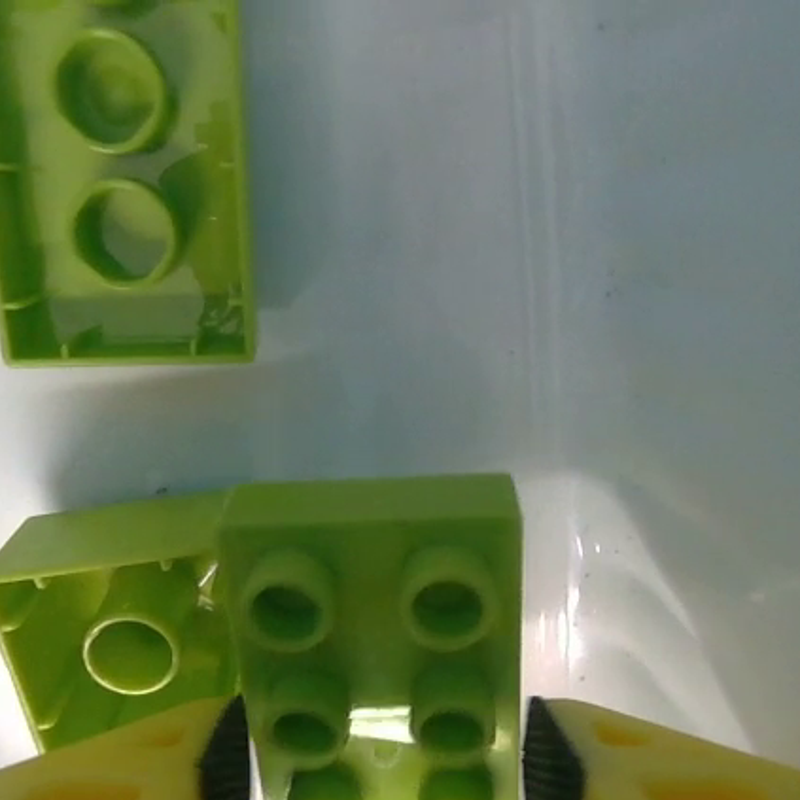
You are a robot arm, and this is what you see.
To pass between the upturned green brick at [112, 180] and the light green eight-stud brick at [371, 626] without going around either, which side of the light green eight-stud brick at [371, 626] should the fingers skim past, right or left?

Left

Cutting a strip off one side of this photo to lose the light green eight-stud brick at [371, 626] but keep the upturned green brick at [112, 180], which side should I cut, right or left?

Right

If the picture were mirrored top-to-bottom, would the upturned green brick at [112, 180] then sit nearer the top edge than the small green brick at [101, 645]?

No

